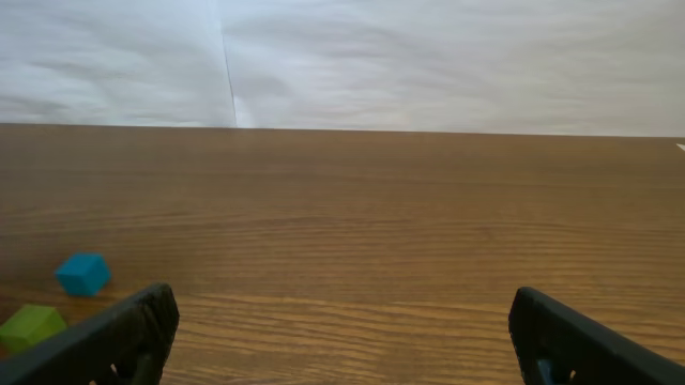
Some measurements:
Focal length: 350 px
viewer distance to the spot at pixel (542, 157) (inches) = 21
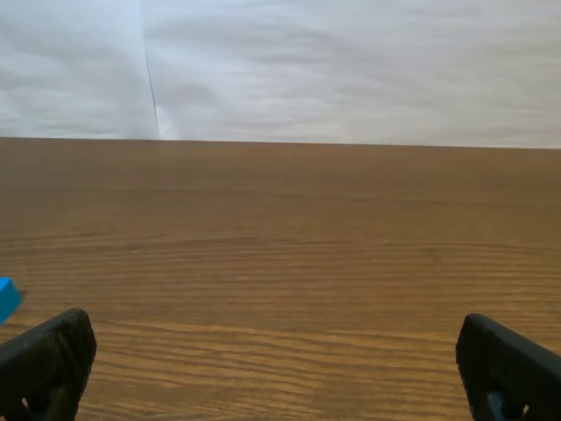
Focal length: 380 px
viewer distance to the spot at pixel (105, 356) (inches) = 11
